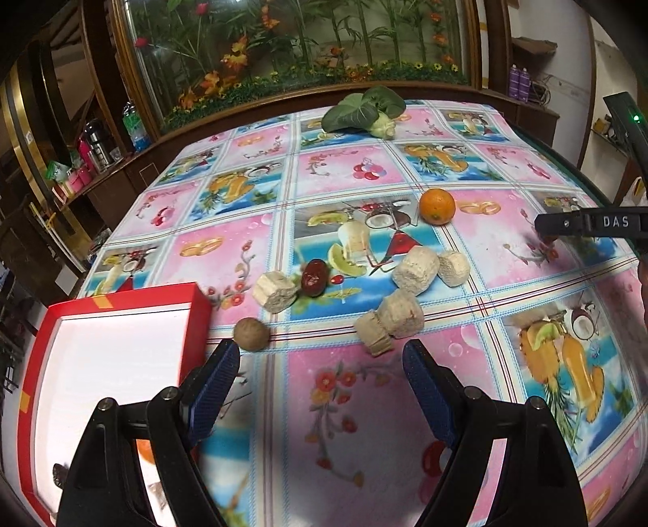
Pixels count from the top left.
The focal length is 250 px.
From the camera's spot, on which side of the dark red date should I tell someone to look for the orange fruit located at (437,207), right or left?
Right.
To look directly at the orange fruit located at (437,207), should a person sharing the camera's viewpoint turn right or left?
Right.
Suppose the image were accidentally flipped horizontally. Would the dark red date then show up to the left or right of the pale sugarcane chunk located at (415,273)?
Right.
